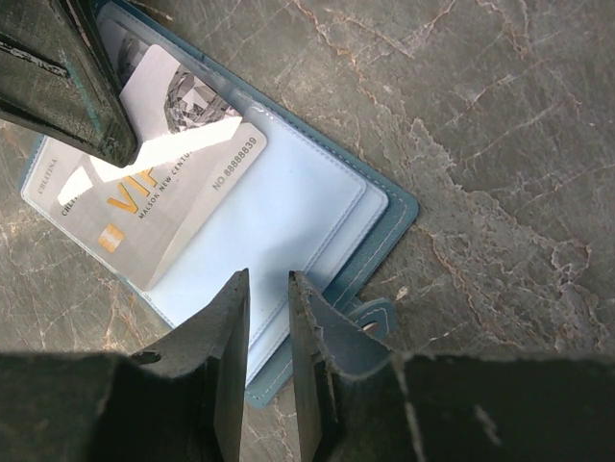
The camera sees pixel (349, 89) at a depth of 15 cm.
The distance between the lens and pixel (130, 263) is 17 cm.
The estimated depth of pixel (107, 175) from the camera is 16 cm.
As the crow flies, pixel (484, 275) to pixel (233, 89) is 11 cm.
